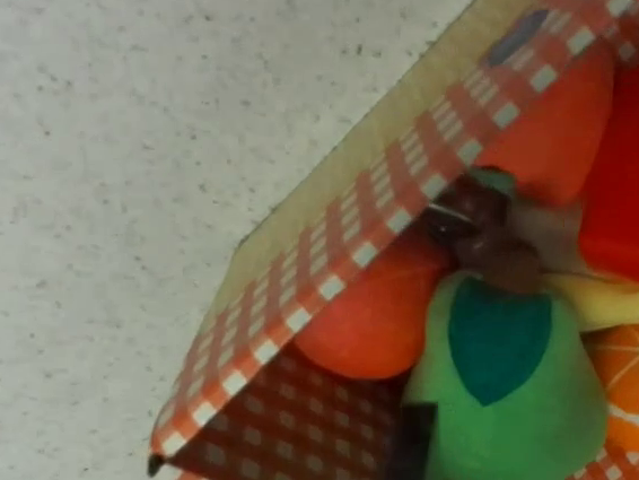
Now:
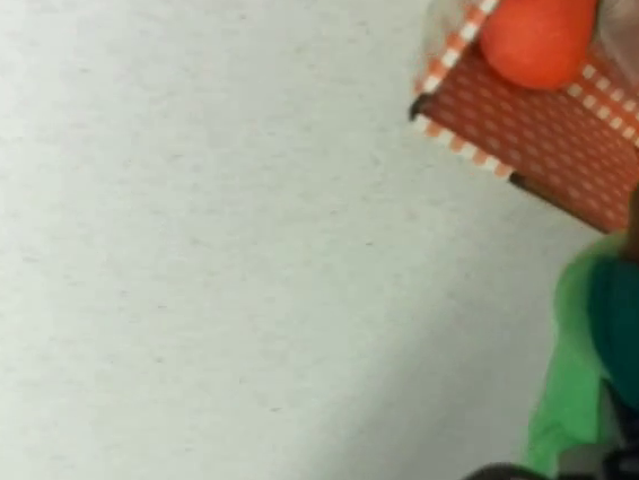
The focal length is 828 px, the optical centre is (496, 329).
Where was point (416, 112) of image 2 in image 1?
[154, 469]
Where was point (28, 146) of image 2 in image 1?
out of view
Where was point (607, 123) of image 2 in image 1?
hidden
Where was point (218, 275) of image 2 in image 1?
out of view
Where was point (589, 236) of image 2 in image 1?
out of view
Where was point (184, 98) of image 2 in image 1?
out of view
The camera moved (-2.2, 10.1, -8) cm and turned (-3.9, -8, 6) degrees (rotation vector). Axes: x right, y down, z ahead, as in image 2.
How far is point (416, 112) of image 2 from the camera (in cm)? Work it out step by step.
Match in image 1: (154, 469)
Lens distortion: small
With the camera's turn undone = (154, 469) rotated by (3.9, 8, -6) degrees = (298, 434)
Shift in y = 434 − 112 = 322 px
Pixels from centre = 434 − 329 = 105 px
Depth = (focal length × move down − pixels from centre × move ahead) ÷ shift = (828 × 10.1 − 105 × (-8)) ÷ 322 = (8362.8 − (-840)) ÷ 322 = 9202.8 ÷ 322 = 28.6 cm
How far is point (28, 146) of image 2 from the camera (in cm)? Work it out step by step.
Match in image 1: out of view, so can't triangulate
Depth ≈ 35.0 cm
